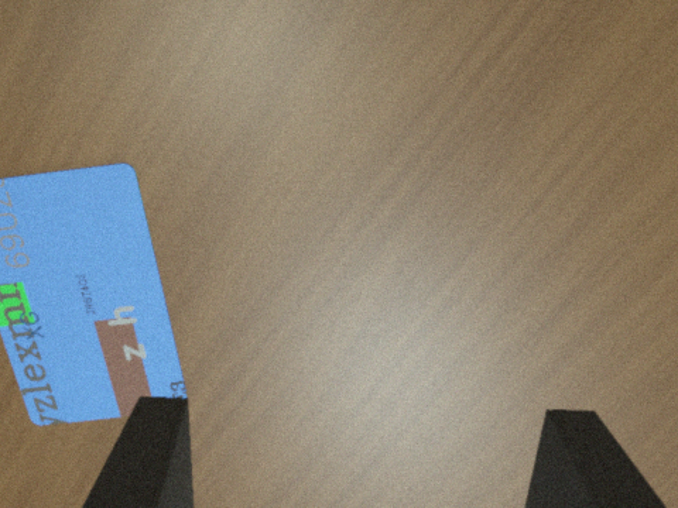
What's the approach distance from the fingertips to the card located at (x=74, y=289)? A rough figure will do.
Estimated 10 cm.
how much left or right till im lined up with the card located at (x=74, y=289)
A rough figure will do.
Close to 8 cm left.
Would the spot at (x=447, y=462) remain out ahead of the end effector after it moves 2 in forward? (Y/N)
Y.
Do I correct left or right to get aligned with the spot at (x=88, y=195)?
The answer is left.
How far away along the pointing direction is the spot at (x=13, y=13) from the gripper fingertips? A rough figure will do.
10 cm forward.
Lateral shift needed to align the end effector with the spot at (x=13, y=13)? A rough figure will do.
Close to 9 cm left.
